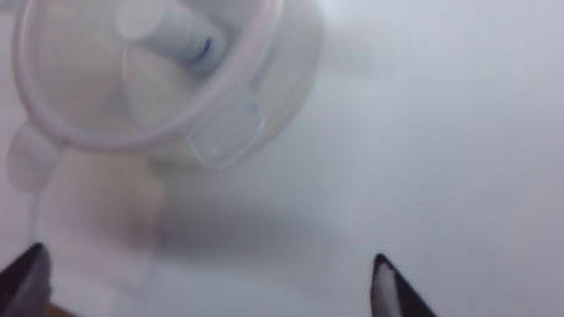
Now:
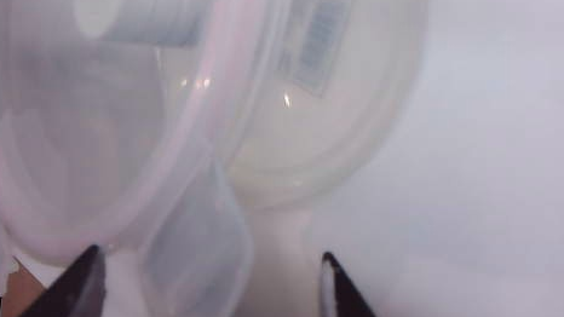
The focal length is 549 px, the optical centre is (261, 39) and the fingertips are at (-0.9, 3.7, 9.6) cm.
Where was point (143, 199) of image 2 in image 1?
[201, 105]
